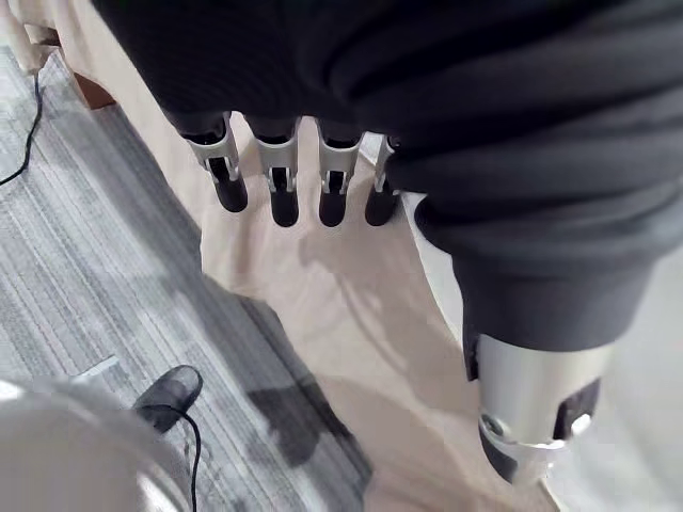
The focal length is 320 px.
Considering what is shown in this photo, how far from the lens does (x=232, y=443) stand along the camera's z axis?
533 millimetres

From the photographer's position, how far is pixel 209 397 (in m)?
0.544

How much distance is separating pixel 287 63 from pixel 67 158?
0.757 m

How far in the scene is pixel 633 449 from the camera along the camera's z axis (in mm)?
163

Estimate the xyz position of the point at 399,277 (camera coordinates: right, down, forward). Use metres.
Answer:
(0.029, 0.007, 0.188)

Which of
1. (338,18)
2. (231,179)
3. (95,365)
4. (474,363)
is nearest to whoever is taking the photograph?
(338,18)

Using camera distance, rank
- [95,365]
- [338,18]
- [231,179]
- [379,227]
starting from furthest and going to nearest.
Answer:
1. [95,365]
2. [379,227]
3. [231,179]
4. [338,18]

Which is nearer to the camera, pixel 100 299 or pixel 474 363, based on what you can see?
pixel 474 363

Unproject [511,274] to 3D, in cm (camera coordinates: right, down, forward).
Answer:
(3.1, 0.2, 6.1)

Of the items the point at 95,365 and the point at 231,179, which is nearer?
the point at 231,179

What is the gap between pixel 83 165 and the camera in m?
0.603

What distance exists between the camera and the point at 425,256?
16.6cm

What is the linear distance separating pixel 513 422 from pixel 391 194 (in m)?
0.100

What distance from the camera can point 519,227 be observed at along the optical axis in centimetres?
5.7

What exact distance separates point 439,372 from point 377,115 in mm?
165

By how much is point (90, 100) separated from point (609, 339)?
860 millimetres

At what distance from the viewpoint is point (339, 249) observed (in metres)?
0.210

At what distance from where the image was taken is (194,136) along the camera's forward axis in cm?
11.1

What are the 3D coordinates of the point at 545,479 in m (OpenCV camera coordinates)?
(0.111, 0.121, 0.182)

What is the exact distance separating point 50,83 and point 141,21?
2.807 feet

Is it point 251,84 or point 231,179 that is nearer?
point 251,84

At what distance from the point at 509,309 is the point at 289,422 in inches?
22.82

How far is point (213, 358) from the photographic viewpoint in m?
0.565
